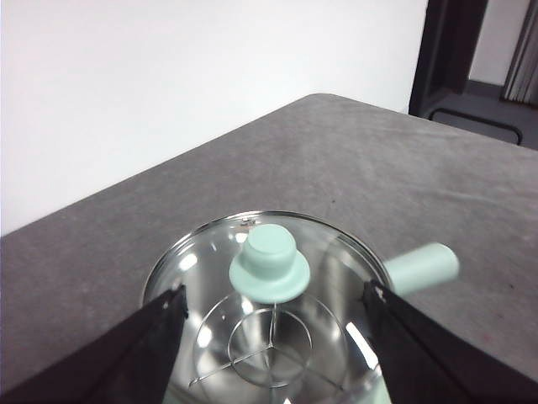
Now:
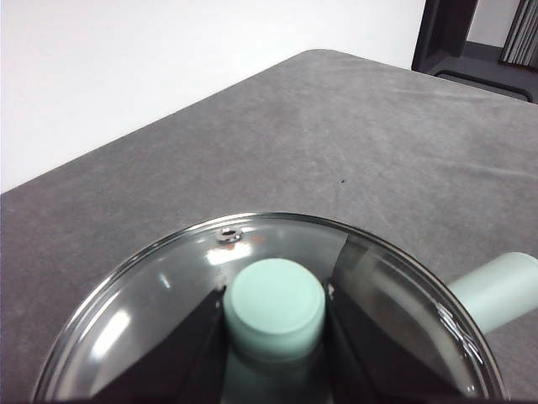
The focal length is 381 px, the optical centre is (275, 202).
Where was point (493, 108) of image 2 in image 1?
[465, 145]
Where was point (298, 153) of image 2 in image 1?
[298, 179]
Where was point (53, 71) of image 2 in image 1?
[110, 113]
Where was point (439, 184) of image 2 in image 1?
[411, 205]
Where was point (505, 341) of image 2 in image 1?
[447, 318]
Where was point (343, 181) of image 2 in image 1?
[333, 201]
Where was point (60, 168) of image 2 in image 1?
[110, 188]
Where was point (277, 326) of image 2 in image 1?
[268, 251]
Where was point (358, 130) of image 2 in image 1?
[349, 162]
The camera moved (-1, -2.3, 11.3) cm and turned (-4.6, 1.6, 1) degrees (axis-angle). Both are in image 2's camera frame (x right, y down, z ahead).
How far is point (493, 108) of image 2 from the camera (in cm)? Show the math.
Match in image 1: (465, 145)
Lens distortion: small
With the camera's turn undone = (465, 145) rotated by (4.6, -1.6, -1) degrees = (453, 111)
Parallax in x = 453 - 493 = -40 px
Pixels from centre = 453 - 275 = 178 px
Depth = (focal length * move right - pixels from centre * move ahead) / parallax = (381 * (-1) - 178 * 11.3) / (-40) = (-381 - 2011.4) / (-40) = -2392.4 / (-40) = 59.8 cm
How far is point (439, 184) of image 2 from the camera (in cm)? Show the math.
Match in image 1: (411, 205)
Lens distortion: small
With the camera's turn undone = (411, 205) rotated by (4.6, -1.6, -1) degrees = (399, 172)
Parallax in x = 399 - 439 = -40 px
Pixels from centre = 399 - 275 = 124 px
Depth = (focal length * move right - pixels from centre * move ahead) / parallax = (381 * (-1) - 124 * 11.3) / (-40) = (-381 - 1401.2) / (-40) = -1782.2 / (-40) = 44.6 cm
